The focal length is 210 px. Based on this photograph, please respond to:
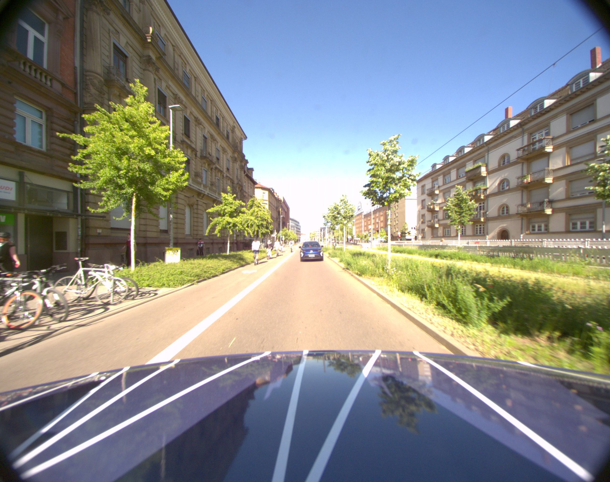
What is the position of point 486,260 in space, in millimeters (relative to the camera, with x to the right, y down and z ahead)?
(12246, 1171, 14533)

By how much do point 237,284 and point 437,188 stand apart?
1782 inches

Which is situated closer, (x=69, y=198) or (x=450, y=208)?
(x=69, y=198)

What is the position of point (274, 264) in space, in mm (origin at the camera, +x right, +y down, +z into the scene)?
(-2420, 1580, 16311)

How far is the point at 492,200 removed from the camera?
28.7m

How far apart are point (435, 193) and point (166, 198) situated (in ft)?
149

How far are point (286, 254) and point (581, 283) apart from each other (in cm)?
2353

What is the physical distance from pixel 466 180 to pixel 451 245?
16.9 metres

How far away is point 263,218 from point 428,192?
36124 mm

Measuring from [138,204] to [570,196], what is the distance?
34.2m

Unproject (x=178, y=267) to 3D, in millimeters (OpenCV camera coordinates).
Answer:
(-5312, 994, 8906)

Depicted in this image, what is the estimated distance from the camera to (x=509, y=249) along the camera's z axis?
47.7 feet

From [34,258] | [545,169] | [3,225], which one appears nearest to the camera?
[3,225]

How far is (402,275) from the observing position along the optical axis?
24.6ft

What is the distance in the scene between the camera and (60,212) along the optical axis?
9.40 meters

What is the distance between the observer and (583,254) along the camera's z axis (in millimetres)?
10666

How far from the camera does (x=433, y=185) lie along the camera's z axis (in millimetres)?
42694

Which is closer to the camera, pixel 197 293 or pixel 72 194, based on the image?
pixel 197 293

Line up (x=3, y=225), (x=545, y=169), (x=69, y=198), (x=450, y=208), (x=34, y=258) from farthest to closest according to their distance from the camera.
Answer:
(x=545, y=169) → (x=450, y=208) → (x=69, y=198) → (x=34, y=258) → (x=3, y=225)

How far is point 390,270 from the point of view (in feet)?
24.6

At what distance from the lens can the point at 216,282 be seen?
30.6 ft

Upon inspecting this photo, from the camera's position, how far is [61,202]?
9778 mm

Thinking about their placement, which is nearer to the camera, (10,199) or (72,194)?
(10,199)
